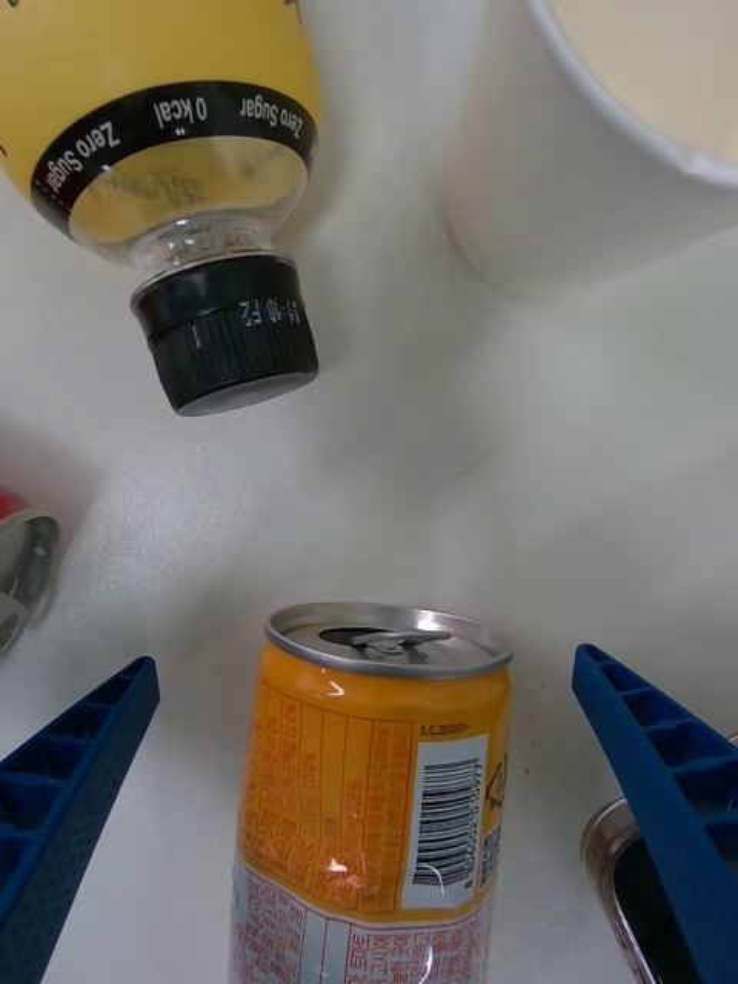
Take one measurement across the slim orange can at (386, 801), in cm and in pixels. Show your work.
Real size ≈ 5.0 cm
Edge pixels: (245, 788), (502, 812)
Size in pixels = √((502 − 245)² + (812 − 788)²) = 258 px
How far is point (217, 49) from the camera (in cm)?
9.2
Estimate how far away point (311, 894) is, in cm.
10.6
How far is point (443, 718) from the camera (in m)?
0.10
